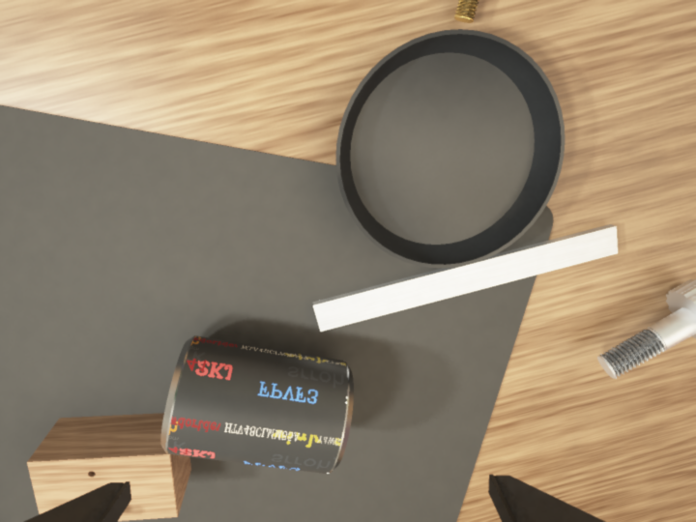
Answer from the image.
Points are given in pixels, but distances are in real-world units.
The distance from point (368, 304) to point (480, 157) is 12 cm.
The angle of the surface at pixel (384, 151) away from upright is 90 deg.
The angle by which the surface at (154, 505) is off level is 0 deg.
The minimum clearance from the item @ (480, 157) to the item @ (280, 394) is 8 cm.
